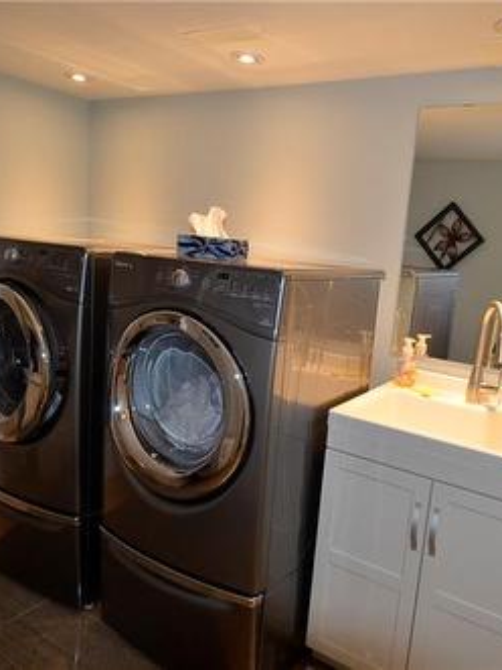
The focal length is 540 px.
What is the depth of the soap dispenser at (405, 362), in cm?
214.6
